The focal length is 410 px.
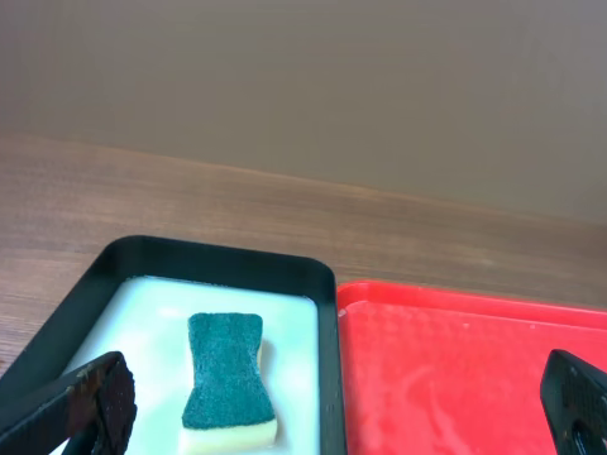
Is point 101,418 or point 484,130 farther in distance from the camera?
point 484,130

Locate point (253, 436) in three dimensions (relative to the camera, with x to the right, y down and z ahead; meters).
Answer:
(-0.029, 0.124, 0.244)

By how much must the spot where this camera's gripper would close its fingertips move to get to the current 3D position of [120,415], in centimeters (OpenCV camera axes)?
(-4.8, 0.8, 0.0)

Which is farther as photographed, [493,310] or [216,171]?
[216,171]

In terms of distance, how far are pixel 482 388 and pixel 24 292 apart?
37.2 centimetres

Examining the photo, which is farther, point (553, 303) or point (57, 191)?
point (57, 191)

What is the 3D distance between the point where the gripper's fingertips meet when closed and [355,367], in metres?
0.24

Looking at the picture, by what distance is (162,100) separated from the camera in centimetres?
58.1

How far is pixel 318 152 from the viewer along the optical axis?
2.001ft

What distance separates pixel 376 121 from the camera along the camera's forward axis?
1.915ft

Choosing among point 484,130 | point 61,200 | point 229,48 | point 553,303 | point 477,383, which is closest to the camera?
point 477,383

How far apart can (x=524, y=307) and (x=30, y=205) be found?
1.712 feet

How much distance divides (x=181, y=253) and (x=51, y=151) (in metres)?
0.33

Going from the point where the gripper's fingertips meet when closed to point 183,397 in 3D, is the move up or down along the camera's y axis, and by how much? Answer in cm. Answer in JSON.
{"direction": "down", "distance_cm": 7.8}

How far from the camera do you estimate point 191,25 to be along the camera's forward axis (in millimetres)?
532

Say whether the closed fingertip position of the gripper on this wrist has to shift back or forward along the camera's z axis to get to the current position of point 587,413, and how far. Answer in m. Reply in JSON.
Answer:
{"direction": "back", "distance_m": 0.021}

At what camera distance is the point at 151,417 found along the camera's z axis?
0.26 m

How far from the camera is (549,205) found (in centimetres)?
64.0

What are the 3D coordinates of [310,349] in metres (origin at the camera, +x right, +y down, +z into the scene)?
(0.006, 0.096, 0.324)

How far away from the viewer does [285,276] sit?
0.37 metres

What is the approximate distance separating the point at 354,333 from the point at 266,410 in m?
0.12

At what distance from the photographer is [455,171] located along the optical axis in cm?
61.6

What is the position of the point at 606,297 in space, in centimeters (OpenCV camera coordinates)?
(36.4, 8.4, 46.0)

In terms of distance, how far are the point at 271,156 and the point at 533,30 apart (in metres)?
0.39

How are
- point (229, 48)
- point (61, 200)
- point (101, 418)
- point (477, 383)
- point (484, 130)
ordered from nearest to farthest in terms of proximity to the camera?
point (101, 418) < point (477, 383) < point (61, 200) < point (229, 48) < point (484, 130)

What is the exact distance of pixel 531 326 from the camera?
38.8 cm

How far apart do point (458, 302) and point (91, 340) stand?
0.32 metres
